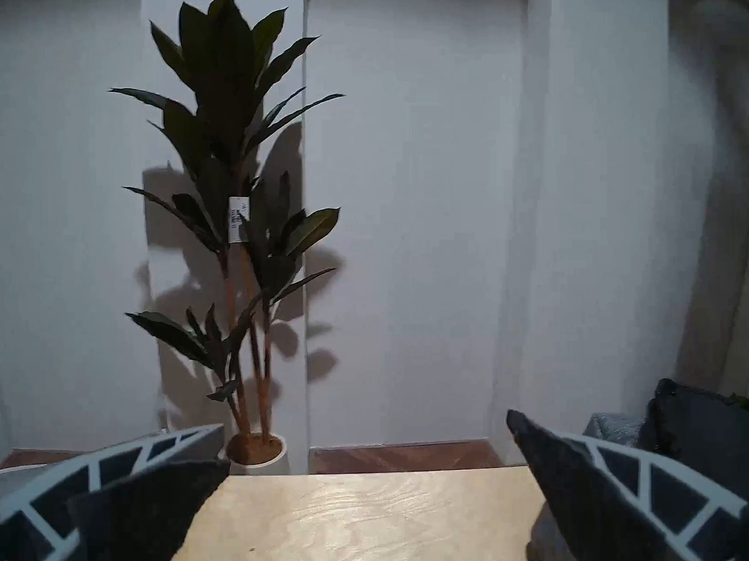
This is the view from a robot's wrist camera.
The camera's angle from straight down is 77 degrees.
